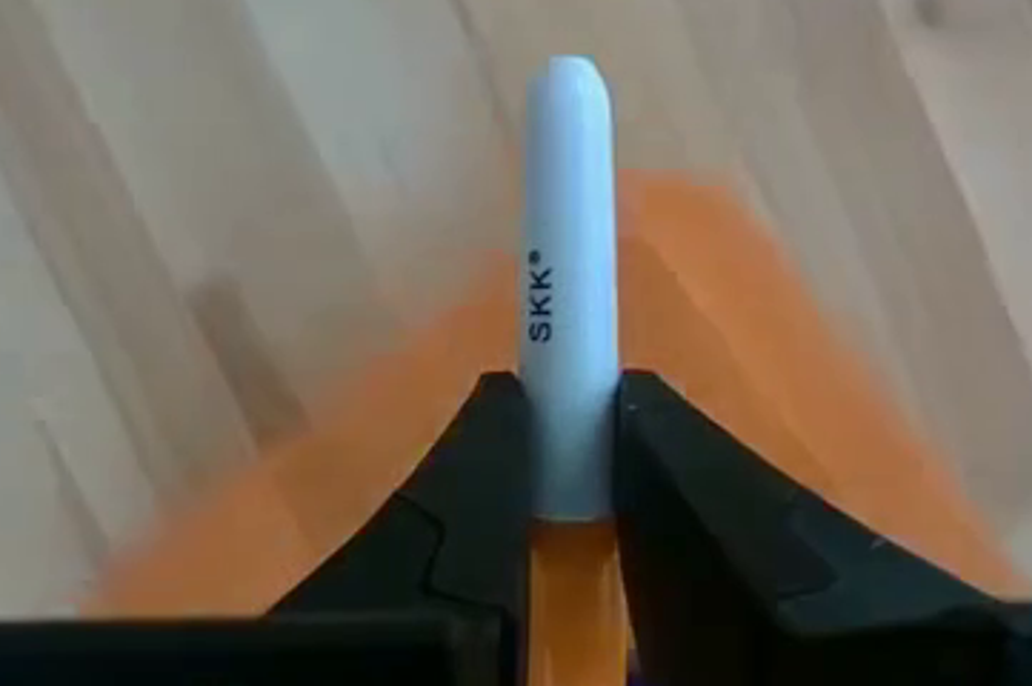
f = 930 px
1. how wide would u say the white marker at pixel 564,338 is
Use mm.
Just about 11 mm.
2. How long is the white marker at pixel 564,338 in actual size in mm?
Estimated 52 mm.
